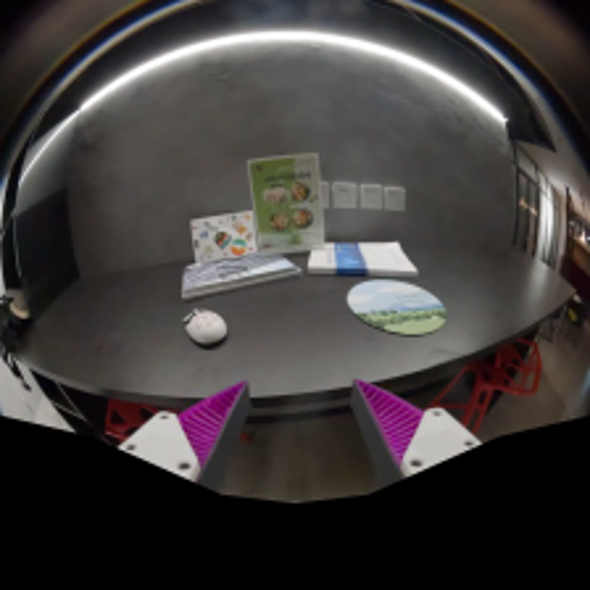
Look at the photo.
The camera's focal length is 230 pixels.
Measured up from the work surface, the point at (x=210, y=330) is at 2.6 cm.
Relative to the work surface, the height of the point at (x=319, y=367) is 0.0 cm.
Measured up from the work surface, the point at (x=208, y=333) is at 2.4 cm.
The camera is 22.9 cm above the work surface.
